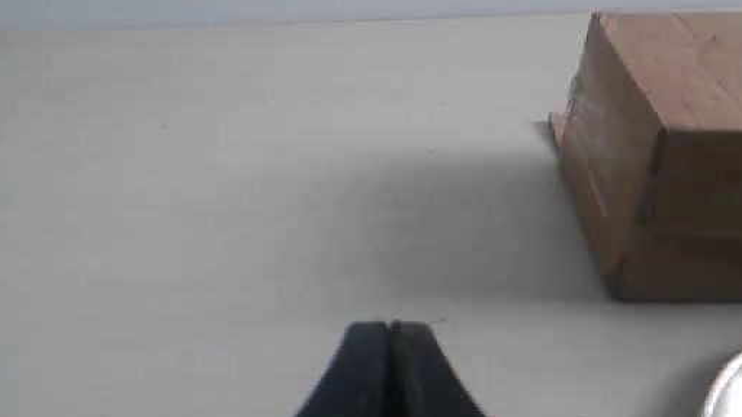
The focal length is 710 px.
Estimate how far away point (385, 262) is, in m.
0.400
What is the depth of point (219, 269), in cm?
39.7
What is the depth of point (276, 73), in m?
0.593
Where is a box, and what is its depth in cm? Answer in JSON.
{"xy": [718, 159], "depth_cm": 31.5}
